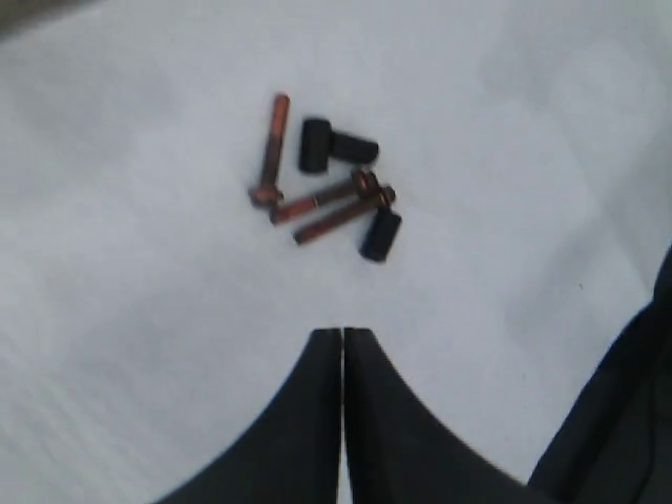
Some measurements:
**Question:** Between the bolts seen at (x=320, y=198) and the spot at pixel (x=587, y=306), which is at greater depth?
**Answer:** The spot at pixel (x=587, y=306).

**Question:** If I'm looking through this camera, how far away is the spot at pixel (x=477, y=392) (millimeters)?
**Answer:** 371 mm.

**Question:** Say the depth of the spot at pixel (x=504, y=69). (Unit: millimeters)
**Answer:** 395 mm.

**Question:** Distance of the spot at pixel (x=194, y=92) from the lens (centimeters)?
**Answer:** 27.7 cm.

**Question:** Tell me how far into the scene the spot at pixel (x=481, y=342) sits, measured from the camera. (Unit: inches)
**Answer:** 14.8 in.

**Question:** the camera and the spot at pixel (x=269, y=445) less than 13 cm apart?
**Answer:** Yes.

